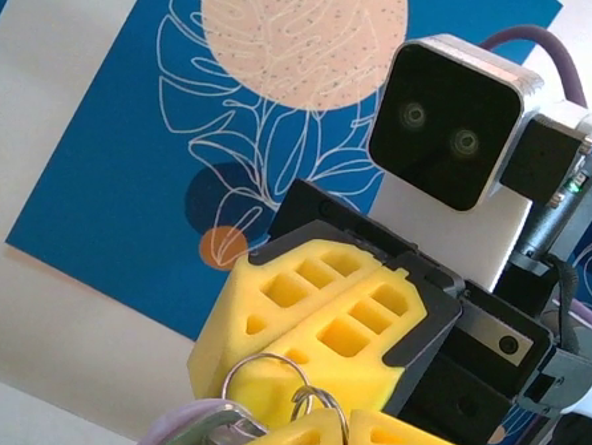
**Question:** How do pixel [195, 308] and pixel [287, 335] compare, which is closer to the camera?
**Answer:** Pixel [287, 335].

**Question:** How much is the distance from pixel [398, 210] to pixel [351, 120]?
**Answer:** Around 48.7cm.

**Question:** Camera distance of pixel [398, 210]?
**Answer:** Around 17.6cm.

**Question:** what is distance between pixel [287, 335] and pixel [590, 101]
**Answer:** Around 68.6cm.

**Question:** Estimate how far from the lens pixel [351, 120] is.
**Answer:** Around 64.7cm.

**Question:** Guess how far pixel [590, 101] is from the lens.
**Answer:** Around 65.3cm.

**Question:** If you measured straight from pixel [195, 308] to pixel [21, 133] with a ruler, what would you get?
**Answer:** Around 29.2cm.

